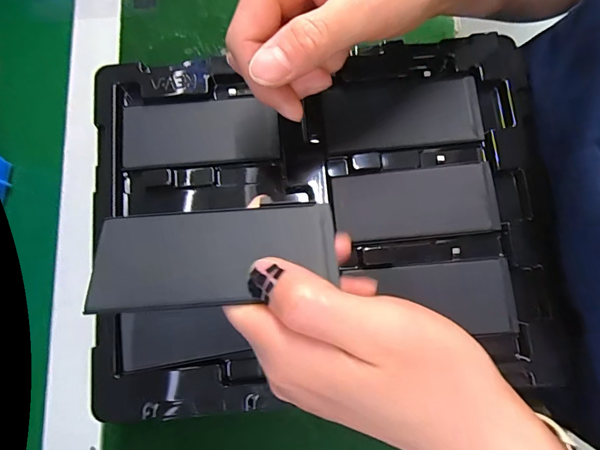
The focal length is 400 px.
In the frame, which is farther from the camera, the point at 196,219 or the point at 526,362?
the point at 526,362

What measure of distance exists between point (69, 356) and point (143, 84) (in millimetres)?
200

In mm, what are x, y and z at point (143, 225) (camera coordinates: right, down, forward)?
(-68, 0, 175)

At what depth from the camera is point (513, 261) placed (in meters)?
0.241

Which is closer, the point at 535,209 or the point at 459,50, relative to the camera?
the point at 535,209

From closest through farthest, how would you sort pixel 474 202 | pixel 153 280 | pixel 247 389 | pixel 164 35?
pixel 153 280, pixel 247 389, pixel 474 202, pixel 164 35

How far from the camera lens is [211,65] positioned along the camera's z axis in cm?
26.1

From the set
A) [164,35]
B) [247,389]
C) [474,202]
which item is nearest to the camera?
[247,389]

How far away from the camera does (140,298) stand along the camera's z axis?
15.8 cm

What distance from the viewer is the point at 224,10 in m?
0.361

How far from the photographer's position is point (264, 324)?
0.497ft

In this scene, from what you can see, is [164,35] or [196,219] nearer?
[196,219]

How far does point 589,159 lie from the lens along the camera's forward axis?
0.182 meters

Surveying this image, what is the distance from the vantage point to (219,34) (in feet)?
1.165

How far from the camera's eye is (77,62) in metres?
0.341

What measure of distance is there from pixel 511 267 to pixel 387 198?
0.275 feet

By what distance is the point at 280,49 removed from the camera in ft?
0.551

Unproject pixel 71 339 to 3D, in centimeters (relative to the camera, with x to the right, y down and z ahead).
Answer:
(-16.6, 8.3, 29.3)

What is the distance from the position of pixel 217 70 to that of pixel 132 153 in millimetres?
76

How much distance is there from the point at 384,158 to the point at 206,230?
132mm

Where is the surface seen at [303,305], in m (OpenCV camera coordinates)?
(0.001, 0.027, 0.134)

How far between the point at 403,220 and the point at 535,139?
0.302ft

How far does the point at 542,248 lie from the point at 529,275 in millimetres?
17
